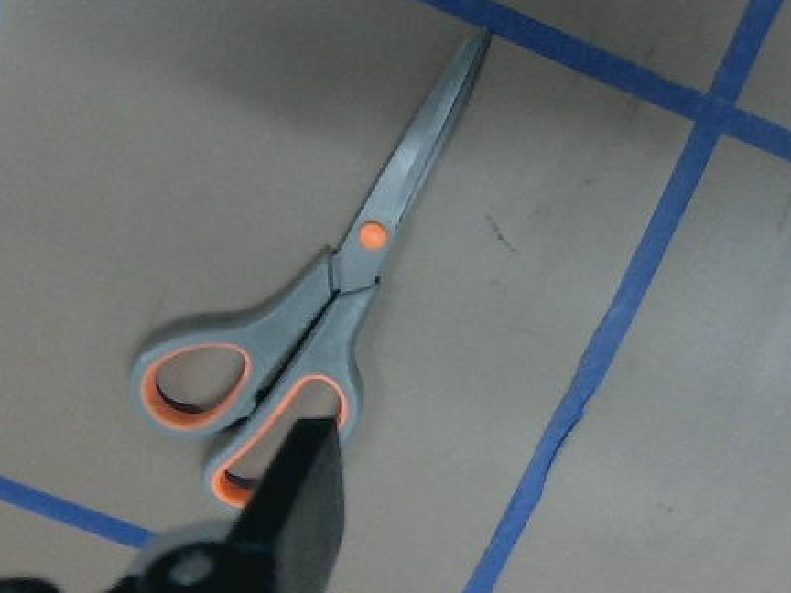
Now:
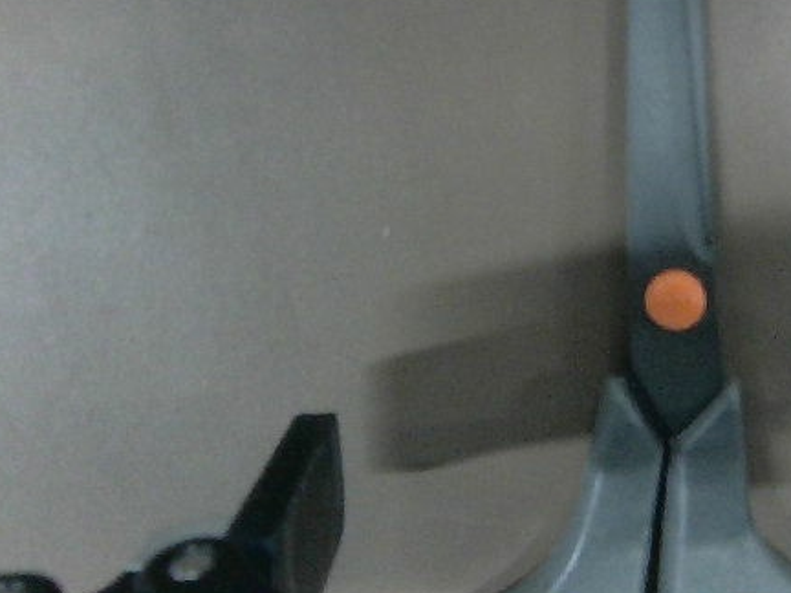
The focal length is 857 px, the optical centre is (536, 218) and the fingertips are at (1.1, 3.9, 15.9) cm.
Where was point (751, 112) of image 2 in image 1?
[449, 180]
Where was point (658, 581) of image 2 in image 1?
[296, 348]
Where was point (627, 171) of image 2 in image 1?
[384, 171]
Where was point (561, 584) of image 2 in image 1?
[253, 326]
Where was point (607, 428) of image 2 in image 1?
[312, 273]
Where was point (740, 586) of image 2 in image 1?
[330, 370]
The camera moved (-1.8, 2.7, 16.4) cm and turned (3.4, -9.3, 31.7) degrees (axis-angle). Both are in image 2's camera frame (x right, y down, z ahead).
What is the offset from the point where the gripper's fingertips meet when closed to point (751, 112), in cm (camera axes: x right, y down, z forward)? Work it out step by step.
Match in image 1: (449, 180)
Lens distortion: small
Corrected for the turn = (449, 180) rotated by (-3.4, 9.3, -31.7) degrees = (588, 242)
Parallax in x = 588 − 751 = -163 px
Pixels from centre = 588 − 536 = 52 px
Depth = (focal length × move right − pixels from centre × move ahead) / parallax = (857 × (-1.8) − 52 × 16.4) / (-163) = (-1542.6 − 852.8) / (-163) = -2395.4 / (-163) = 14.7 cm
Right of the camera = (x − centre x) × depth / focal length = (751 − 536) × 14.7 / 857 = 3.7 cm
Down from the camera = (y − centre y) × depth / focal length = (112 − 218) × 14.7 / 857 = -1.8 cm
Offset = (right, down, depth) − fingertips = (3.7, -1.8, 14.7) − (1.1, 3.9, 15.9) = (2.6, -5.7, -1.2) cm
Between the fingers? no
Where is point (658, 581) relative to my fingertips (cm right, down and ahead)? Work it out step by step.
Match in image 1: (296, 348)
Lens distortion: small
Corrected for the turn = (296, 348) rotated by (-3.4, 9.3, -31.7) degrees = (547, 463)
Parallax in y = 463 − 581 = -118 px
Pixels from centre = 463 − 218 = 245 px
Depth = (focal length × move down − pixels from centre × move ahead) / parallax = (857 × 2.7 − 245 × 16.4) / (-118) = (2313.9 − 4018) / (-118) = -1704.1 / (-118) = 14.4 cm
Right of the camera = (x − centre x) × depth / focal length = (658 − 536) × 14.4 / 857 = 2.0 cm
Down from the camera = (y − centre y) × depth / focal length = (581 − 218) × 14.4 / 857 = 6.1 cm
Offset = (right, down, depth) − fingertips = (2.0, 6.1, 14.4) − (1.1, 3.9, 15.9) = (0.9, 2.2, -1.5) cm
Between the fingers? no
